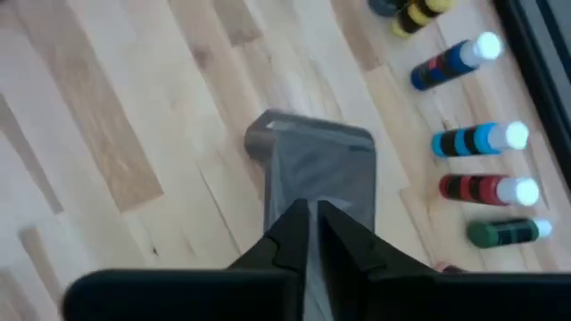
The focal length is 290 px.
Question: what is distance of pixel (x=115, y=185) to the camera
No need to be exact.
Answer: It's 0.29 meters away.

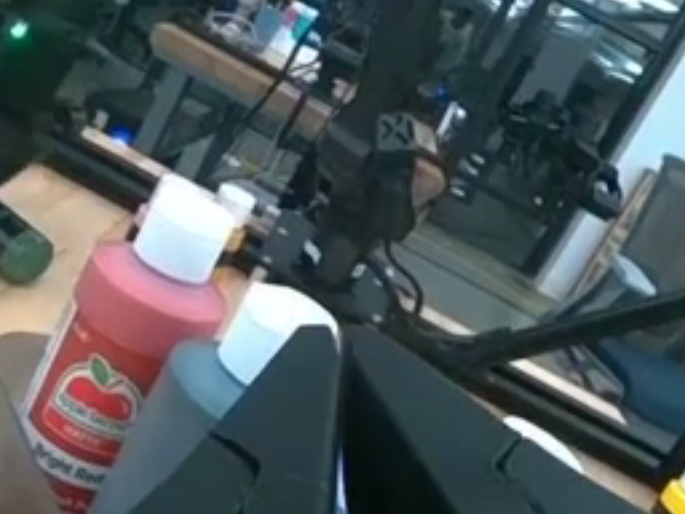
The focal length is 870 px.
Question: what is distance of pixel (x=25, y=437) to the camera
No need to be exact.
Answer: It's 0.26 meters away.

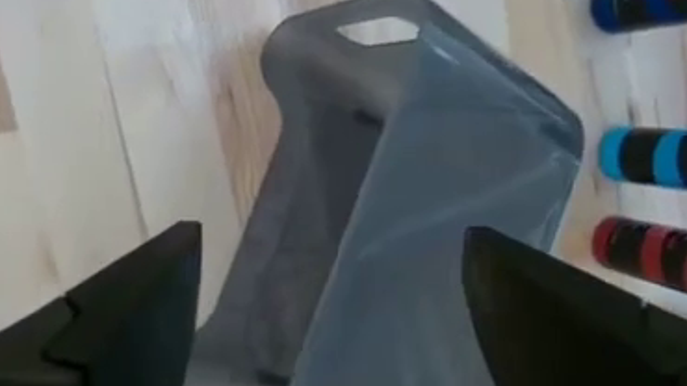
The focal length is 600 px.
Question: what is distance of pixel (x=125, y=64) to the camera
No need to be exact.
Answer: It's 0.26 meters away.

